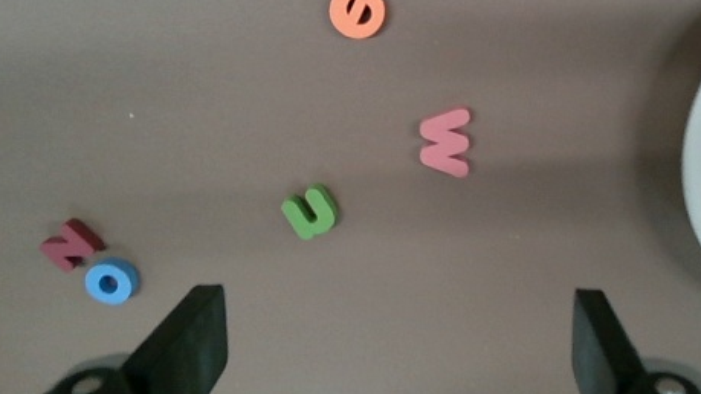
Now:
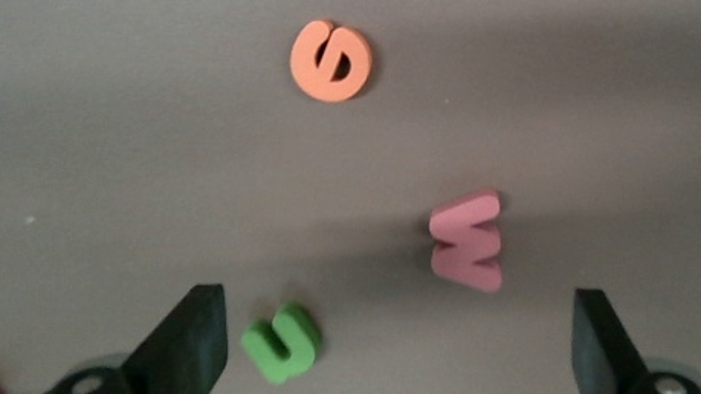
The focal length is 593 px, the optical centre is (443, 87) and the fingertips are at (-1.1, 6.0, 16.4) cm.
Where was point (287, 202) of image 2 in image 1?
[319, 109]
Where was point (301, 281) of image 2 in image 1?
[325, 166]
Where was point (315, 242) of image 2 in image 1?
[337, 140]
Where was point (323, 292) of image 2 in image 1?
[340, 174]
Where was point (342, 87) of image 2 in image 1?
[364, 29]
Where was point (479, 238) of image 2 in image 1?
[454, 139]
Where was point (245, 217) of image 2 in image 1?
[287, 120]
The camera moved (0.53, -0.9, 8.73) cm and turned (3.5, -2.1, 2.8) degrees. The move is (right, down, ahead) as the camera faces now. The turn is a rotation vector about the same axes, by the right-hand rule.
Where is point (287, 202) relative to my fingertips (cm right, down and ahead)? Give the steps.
Same point in image 1: (319, 109)
Lens distortion: small
With the camera's turn undone = (319, 109) rotated by (-3.5, 2.1, -2.8) degrees = (343, 151)
Shift in x = 343 - 287 = 56 px
Pixels from centre = 343 - 443 = -100 px
Depth = (focal length * move right - pixels from centre * move ahead) / shift = (593 * 0.53 - (-100) * 8.73) / 56 = (314.29 - (-873)) / 56 = 1187.29 / 56 = 21.2 cm
Right of the camera = (x - centre x) * depth / focal length = (287 - 443) * 21.2 / 593 = -5.6 cm
Down from the camera = (y - centre y) * depth / focal length = (202 - 87) * 21.2 / 593 = 4.1 cm
From the fingertips = (right, down, depth) - fingertips = (-5.6, 4.1, 21.2) - (-1.1, 6.0, 16.4) = (-4.5, -1.9, 4.8) cm
Would closing now pinch that exact spot? no
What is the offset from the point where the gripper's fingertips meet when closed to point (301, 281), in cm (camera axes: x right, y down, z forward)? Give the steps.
Same point in image 1: (325, 166)
Lens distortion: small
With the camera's turn undone = (325, 166) rotated by (-3.5, 2.1, -2.8) degrees = (351, 208)
Shift in y = 208 - 281 = -73 px
Pixels from centre = 208 - 87 = 121 px
Depth = (focal length * move down - pixels from centre * move ahead) / shift = (593 * (-0.9) - 121 * 8.73) / (-73) = (-533.7 - 1056.33) / (-73) = -1590.03 / (-73) = 21.8 cm
Right of the camera = (x - centre x) * depth / focal length = (301 - 443) * 21.8 / 593 = -5.2 cm
Down from the camera = (y - centre y) * depth / focal length = (281 - 87) * 21.8 / 593 = 7.1 cm
From the fingertips = (right, down, depth) - fingertips = (-5.2, 7.1, 21.8) - (-1.1, 6.0, 16.4) = (-4.1, 1.1, 5.4) cm
Would closing now pinch that exact spot? no
